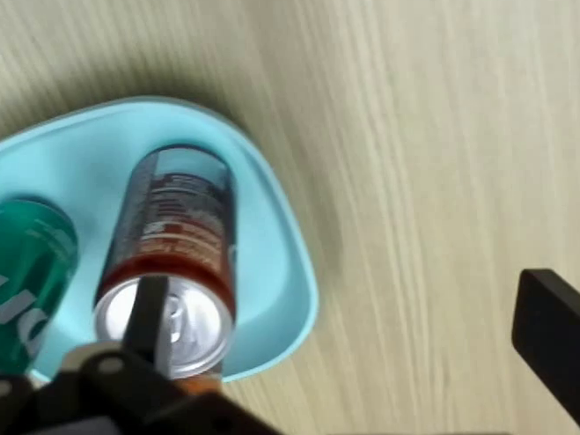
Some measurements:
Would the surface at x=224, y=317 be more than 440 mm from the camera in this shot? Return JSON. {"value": false}
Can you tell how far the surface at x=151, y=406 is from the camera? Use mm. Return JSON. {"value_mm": 98}
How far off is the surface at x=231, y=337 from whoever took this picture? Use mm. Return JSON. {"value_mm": 251}
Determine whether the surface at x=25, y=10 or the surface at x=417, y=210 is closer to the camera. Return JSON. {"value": "surface at x=25, y=10"}
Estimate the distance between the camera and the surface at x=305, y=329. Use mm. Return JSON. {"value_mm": 357}
